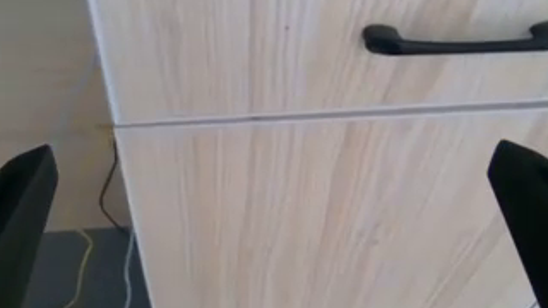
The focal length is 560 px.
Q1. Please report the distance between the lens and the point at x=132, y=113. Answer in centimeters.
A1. 36.7 cm, roughly.

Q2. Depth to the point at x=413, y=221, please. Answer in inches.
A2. The camera is 20.8 in from the point at x=413, y=221.

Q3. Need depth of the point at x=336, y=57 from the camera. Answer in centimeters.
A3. 36.1 cm from the camera.

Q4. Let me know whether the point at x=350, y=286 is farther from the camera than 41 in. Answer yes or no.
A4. No.

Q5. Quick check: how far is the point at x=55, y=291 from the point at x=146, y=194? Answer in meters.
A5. Straight line: 0.867 m.

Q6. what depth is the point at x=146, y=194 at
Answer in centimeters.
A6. Estimated at 43.3 cm.

